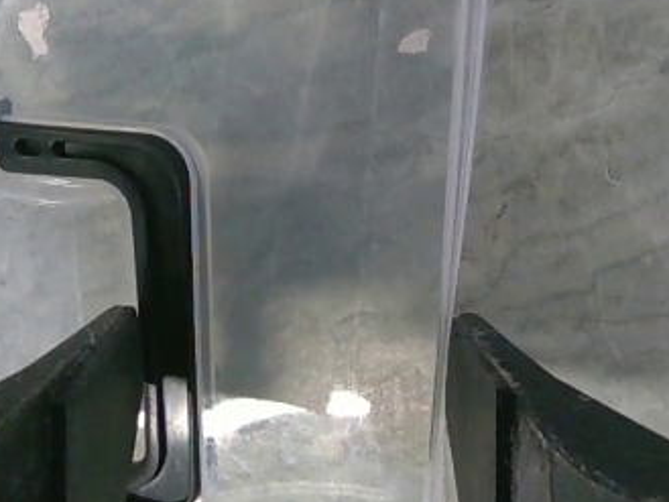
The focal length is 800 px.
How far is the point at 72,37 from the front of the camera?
0.510 ft

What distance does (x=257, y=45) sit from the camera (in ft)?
0.478

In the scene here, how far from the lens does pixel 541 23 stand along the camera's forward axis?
0.131 meters

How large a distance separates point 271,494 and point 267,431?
0.016m

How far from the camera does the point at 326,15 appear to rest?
14.0cm

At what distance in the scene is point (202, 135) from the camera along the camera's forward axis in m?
0.155

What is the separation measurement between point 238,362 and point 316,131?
0.053m

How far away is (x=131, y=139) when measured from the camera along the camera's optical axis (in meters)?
0.151

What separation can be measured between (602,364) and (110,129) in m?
0.105

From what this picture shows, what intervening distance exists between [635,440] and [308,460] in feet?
0.320

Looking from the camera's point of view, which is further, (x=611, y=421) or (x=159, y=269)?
(x=159, y=269)

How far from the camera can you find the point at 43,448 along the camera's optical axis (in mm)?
92

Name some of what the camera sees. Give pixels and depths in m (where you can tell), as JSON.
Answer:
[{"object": "black latch", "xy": [153, 236], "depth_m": 0.153}, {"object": "clear lid", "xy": [295, 53]}]

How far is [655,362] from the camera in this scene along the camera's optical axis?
5.67 inches

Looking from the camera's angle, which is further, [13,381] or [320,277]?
[320,277]

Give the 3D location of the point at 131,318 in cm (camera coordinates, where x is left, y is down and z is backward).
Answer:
(3.6, 1.2, -14.0)

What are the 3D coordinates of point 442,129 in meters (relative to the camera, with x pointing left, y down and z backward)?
(-0.019, -0.022, -0.141)

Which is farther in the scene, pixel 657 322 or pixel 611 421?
pixel 657 322
